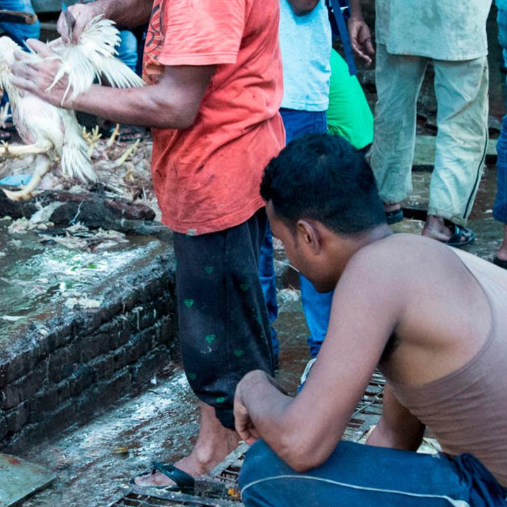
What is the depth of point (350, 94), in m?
5.02
